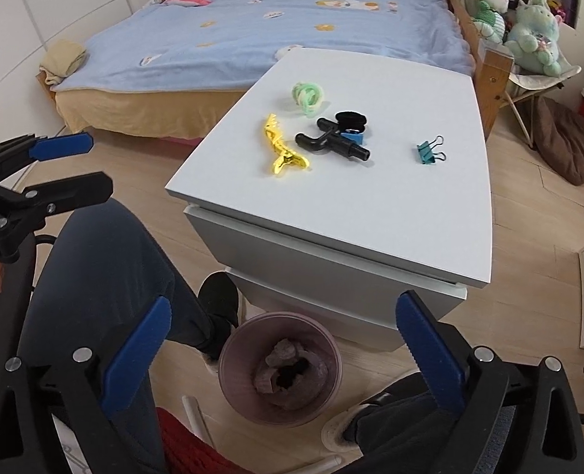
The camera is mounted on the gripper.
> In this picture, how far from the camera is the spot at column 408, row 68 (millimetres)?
384 millimetres
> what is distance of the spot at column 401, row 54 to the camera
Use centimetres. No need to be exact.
48 centimetres
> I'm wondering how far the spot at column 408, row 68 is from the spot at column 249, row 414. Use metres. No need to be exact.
0.65 metres
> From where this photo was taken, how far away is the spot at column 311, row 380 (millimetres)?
572 millimetres
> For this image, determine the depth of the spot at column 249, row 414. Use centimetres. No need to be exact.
42 centimetres
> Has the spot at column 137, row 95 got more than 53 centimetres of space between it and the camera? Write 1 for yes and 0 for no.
1
